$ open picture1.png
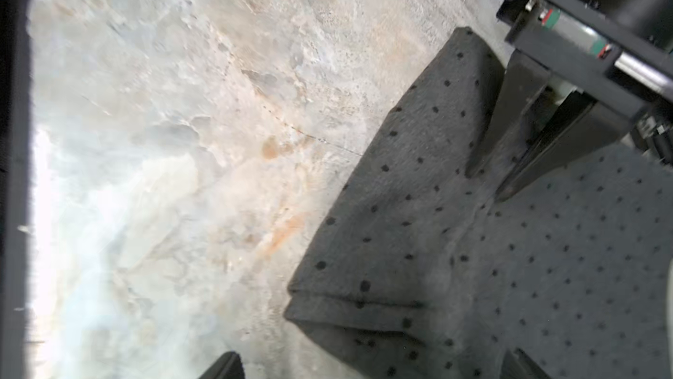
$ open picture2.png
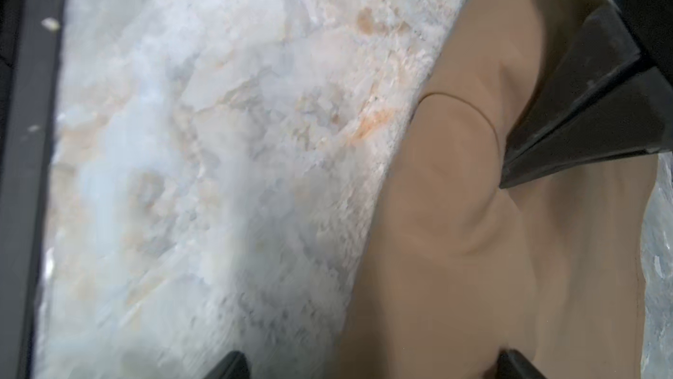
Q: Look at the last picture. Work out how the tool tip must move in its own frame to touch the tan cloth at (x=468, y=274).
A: 38 mm right, 11 mm up and 27 mm forward in the gripper frame.
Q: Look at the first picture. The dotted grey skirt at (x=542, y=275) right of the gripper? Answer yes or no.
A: yes
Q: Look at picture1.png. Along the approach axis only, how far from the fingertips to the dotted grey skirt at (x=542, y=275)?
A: About 105 mm.
